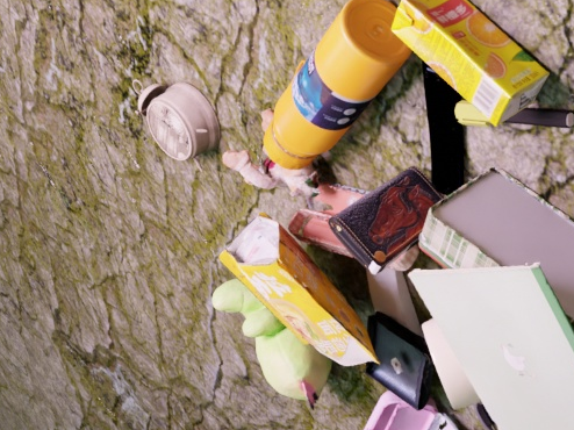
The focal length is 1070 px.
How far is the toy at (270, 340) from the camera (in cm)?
137.8
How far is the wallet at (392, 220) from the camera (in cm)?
107.8
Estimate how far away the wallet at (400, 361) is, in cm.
125.1
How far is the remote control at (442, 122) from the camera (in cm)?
103.8
